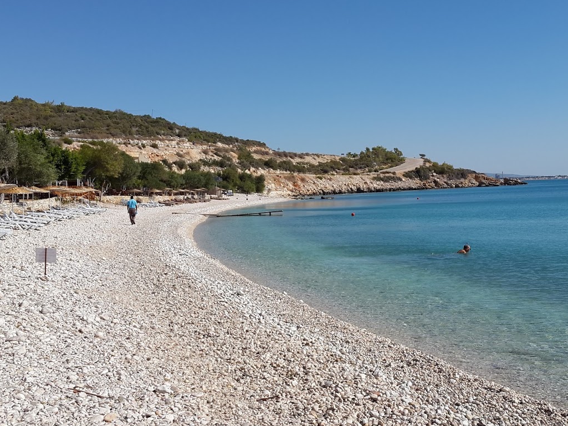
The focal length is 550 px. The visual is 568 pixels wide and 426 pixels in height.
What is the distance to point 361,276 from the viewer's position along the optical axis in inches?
681

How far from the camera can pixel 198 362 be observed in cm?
749

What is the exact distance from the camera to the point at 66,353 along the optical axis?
7111 mm

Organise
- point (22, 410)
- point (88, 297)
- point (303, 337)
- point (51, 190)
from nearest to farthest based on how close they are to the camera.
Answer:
point (22, 410)
point (303, 337)
point (88, 297)
point (51, 190)

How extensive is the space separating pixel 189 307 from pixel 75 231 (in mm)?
15072

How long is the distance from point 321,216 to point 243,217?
7.37 m

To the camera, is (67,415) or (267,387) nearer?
(67,415)

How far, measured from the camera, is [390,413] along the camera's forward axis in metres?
5.99

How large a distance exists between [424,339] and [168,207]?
44.7 meters

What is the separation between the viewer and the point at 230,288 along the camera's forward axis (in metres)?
13.6

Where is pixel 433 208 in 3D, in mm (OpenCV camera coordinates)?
(17382, -569, 63976)

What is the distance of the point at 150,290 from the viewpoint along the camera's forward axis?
1255 cm

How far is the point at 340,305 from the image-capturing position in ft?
42.3

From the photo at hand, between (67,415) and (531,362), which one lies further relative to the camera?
(531,362)

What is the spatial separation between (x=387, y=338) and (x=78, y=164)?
158 feet

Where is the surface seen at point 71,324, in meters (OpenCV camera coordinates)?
(-3.24, 1.71, 8.53)

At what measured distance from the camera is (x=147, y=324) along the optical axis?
9.29m

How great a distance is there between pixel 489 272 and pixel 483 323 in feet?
24.2

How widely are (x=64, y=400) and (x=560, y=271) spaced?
16689mm

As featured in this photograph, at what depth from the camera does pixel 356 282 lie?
1615 cm

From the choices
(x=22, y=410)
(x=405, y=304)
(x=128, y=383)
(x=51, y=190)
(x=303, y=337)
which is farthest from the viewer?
(x=51, y=190)

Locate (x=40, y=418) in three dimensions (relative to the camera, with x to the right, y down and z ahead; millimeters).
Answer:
(-2206, 1863, 5056)

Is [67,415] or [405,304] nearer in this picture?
[67,415]
